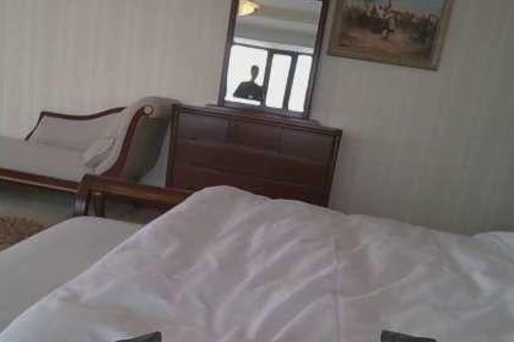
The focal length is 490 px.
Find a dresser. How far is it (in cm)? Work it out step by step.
Position in the image: (270, 156)
Edge pixels: (171, 144), (335, 163)
Apparent span = √((335 - 171)² + (163 - 144)²) = 165 px
Real span ≈ 111.4 cm
Depth = focal length × real span / apparent span = 490 × 111.4 / 165 = 330.8 cm
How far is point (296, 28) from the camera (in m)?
3.43
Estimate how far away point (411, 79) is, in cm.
344.7
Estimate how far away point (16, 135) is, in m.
3.88
